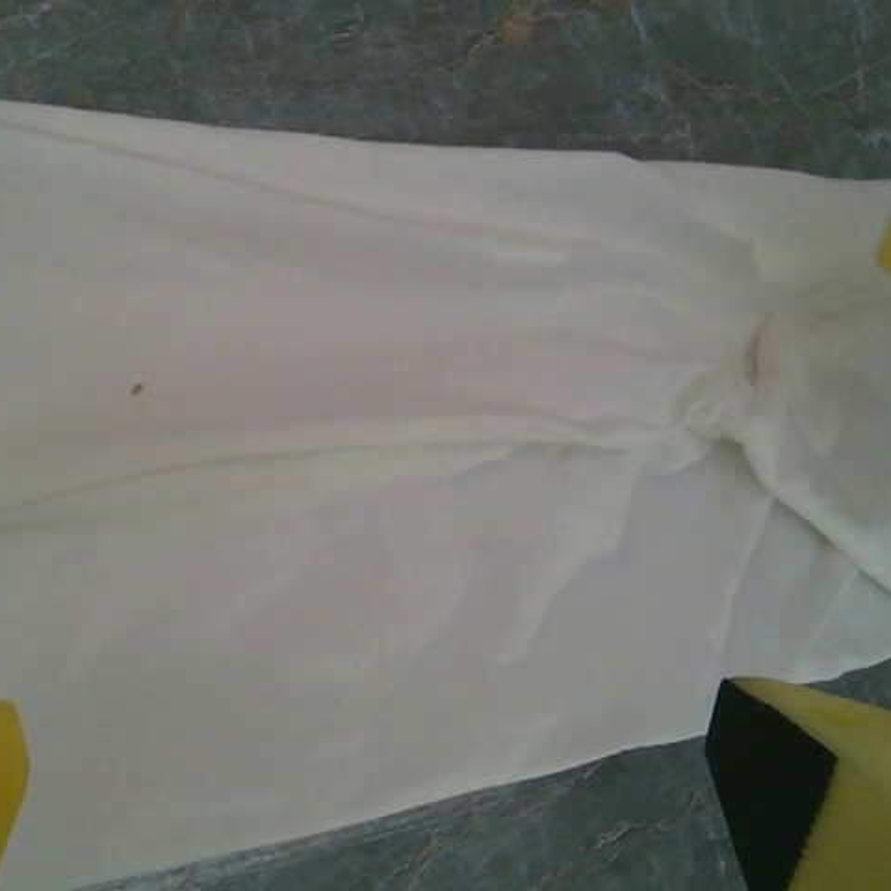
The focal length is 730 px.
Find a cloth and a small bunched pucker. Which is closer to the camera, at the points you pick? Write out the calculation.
Cloth: pixel (329, 466), depth ≈ 21.4 cm
Small bunched pucker: pixel (726, 398), depth ≈ 27.1 cm
Depths: 21.4 < 27.1
Answer: cloth
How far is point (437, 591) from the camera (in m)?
0.221
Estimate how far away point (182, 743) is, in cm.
19.2
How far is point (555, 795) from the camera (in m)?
0.237
